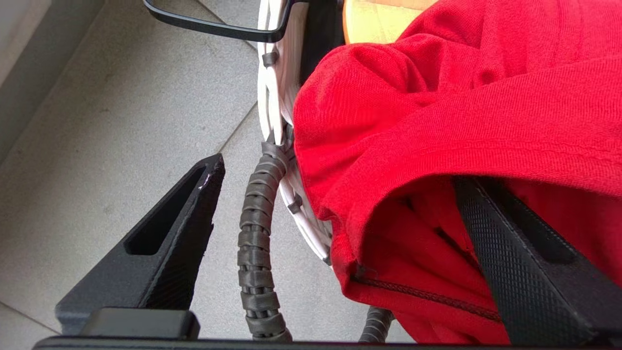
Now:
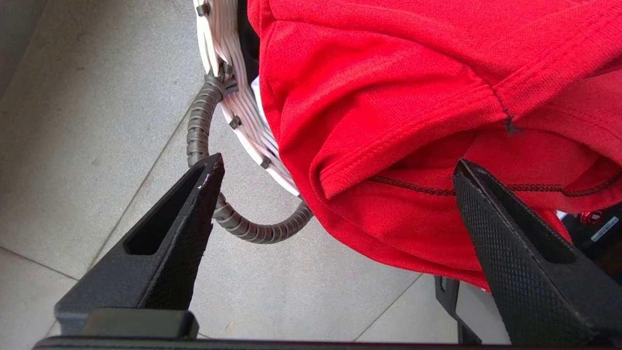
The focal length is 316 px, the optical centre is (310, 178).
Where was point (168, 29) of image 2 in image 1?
[202, 72]
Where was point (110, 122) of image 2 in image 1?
[129, 167]
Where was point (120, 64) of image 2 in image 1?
[147, 107]
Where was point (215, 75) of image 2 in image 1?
[278, 143]
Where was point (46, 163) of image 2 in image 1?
[55, 208]
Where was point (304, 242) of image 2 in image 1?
[331, 310]
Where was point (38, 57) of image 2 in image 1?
[62, 97]
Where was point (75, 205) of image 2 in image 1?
[80, 255]
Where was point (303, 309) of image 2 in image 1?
out of view
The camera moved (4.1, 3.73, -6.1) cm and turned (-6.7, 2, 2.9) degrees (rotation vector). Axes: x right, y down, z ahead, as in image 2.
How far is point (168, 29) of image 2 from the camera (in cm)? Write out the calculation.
Match in image 1: (202, 72)
Lens distortion: small
Corrected for the turn = (202, 72) rotated by (6.7, -2, -2.9) degrees = (177, 34)
Disparity in x = 177 − 168 = 9 px, too small to triangulate
Estimated depth ≈ 51.0 cm
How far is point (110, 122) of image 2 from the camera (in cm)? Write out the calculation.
Match in image 1: (129, 167)
Lens distortion: small
Corrected for the turn = (129, 167) rotated by (6.7, -2, -2.9) degrees = (111, 139)
Disparity in y = 139 − 122 = 17 px
Pixels from centre = 139 − 178 = -39 px
Depth = (focal length × move down − pixels from centre × move ahead) ÷ disparity = (316 × 3.73 − (-39) × (-6.1)) ÷ 17 = (1178.68 − 237.9) ÷ 17 = 940.78 ÷ 17 = 55.3 cm
